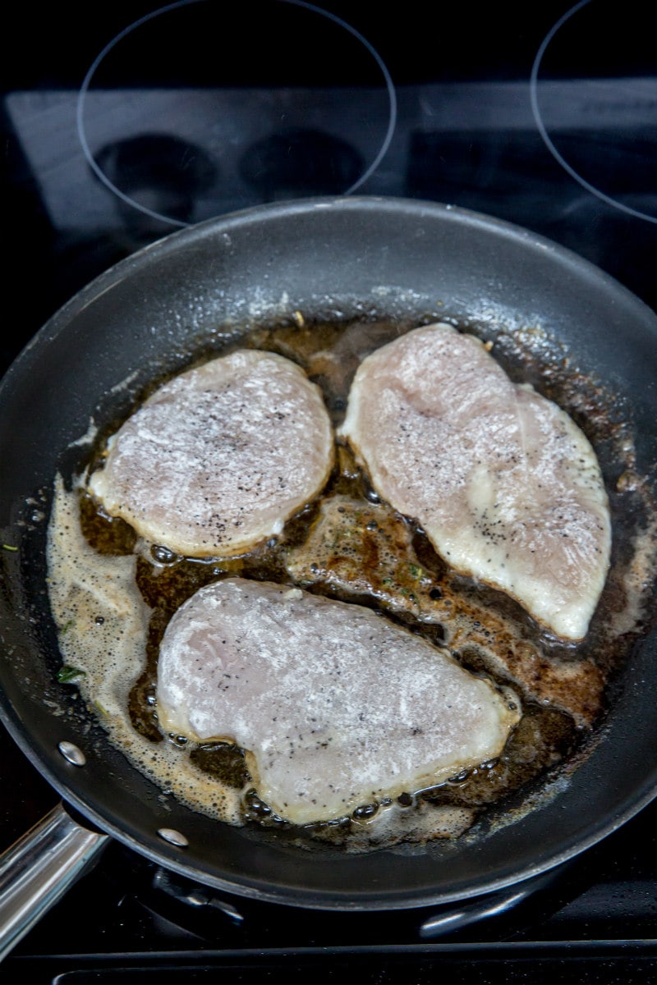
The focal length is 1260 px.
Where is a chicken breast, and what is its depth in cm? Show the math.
Position in the image: (322, 696)
Endpoints: (159, 652), (499, 749)
Size in the image = sqrt((499 - 159)^2 + (749 - 652)^2) = 354 px
True size: about 15.0 cm
Distance from the camera = focal length * true size / size in the image = 1260 * 15.0 / 354 = 53.4 cm
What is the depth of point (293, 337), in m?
0.646
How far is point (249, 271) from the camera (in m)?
0.647
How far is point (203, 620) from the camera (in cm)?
54.9
